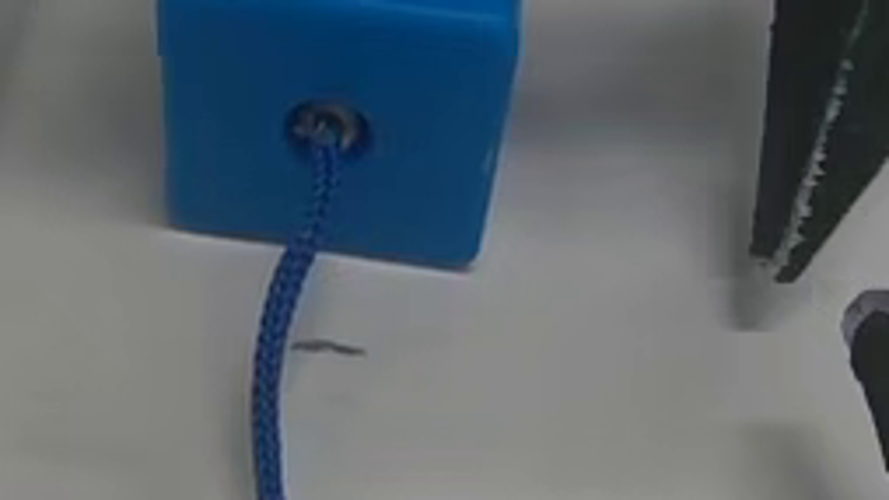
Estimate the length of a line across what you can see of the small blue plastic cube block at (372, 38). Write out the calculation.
Actual span ≈ 2.9 cm
Endpoints: (160, 15), (515, 55)
Apparent span = √((515 - 160)² + (55 - 15)²) = 357 px
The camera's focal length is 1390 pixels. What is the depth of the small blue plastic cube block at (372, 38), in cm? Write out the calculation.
Depth = focal length × actual span / apparent span = 1390 × 2.9 / 357 = 11.3 cm
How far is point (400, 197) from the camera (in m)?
0.121
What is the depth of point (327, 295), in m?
0.123
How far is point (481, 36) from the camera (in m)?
0.109
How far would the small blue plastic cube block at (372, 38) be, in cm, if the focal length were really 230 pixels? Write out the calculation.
Depth = focal length × actual span / apparent span = 230 × 2.9 / 357 = 1.9 cm
